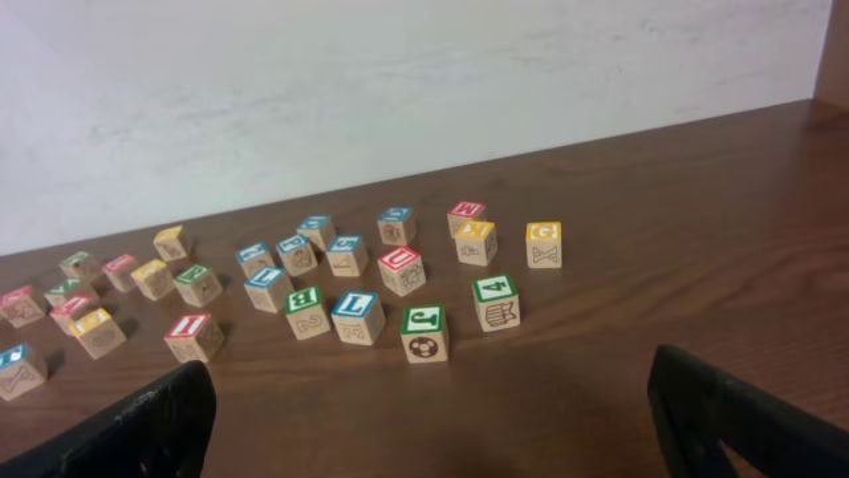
[request] If something were placed exactly halfway between the yellow-faced cube at x=475, y=239 and the yellow block at x=89, y=323, would it appear to the right of the yellow-faced cube at x=475, y=239?
[reply] no
[request] Is it untrue that the yellow block at x=89, y=323 is not left of the yellow-faced cube at x=475, y=239?
[reply] yes
